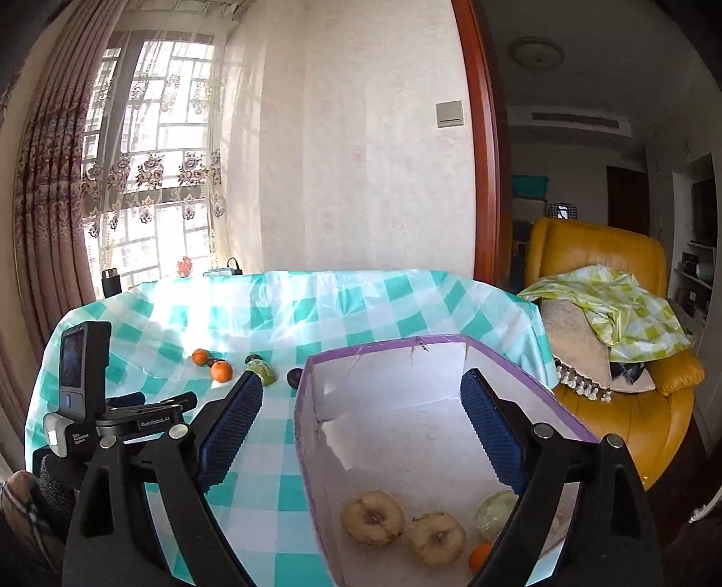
How far from the camera would you say pixel column 414, row 103 is?
The range from the camera to pixel column 414, row 103 is 74.5 cm.
What's the range from the camera to the purple box at pixel column 502, row 365?
From the lens, the purple box at pixel column 502, row 365 is about 32.1 cm away.
How far into the scene is pixel column 584, row 261, counting from the camera?
The distance between the lens and pixel column 584, row 261 is 96.6 cm.
